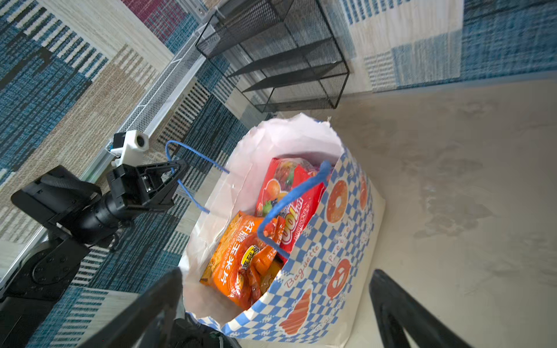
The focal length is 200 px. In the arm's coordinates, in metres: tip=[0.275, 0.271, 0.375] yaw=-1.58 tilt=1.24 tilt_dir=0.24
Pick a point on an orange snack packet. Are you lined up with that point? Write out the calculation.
Orange snack packet: pixel (233, 273)
Going straight down, the gripper lands at: (400, 326)
Offset right in the image ≈ -0.145 m
Offset up in the image ≈ 0.048 m
Image right, in the arm's axes = (cos(yaw), sin(yaw)) = (cos(-1.58), sin(-1.58)) = (-0.009, -1.000)
Image up, in the arm's axes = (-sin(yaw), cos(yaw)) = (1.000, -0.009)
Move = offset right × image right + offset up × image up = -0.145 × (-0.009, -1.000) + 0.048 × (1.000, -0.009) = (0.049, 0.145) m
Target = tip + move = (0.275, 0.271) + (0.049, 0.145) = (0.324, 0.416) m
Distance to move = √(0.049² + 0.145²) = 0.153 m
Lined up (within 0.02 m)? 0.153 ≥ 0.02, so no
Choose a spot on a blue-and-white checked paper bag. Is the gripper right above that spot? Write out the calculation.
Blue-and-white checked paper bag: pixel (304, 311)
Going straight down, the gripper lands at: (400, 326)
Offset right in the image ≈ -0.066 m
Offset up in the image ≈ 0.007 m
Image right, in the arm's axes = (cos(yaw), sin(yaw)) = (cos(-1.58), sin(-1.58)) = (-0.009, -1.000)
Image up, in the arm's axes = (-sin(yaw), cos(yaw)) = (1.000, -0.009)
Move = offset right × image right + offset up × image up = -0.066 × (-0.009, -1.000) + 0.007 × (1.000, -0.009) = (0.008, 0.066) m
Target = tip + move = (0.275, 0.271) + (0.008, 0.066) = (0.283, 0.337) m
Distance to move = √(0.008² + 0.066²) = 0.066 m
Lined up (within 0.02 m)? 0.066 ≥ 0.02, so no
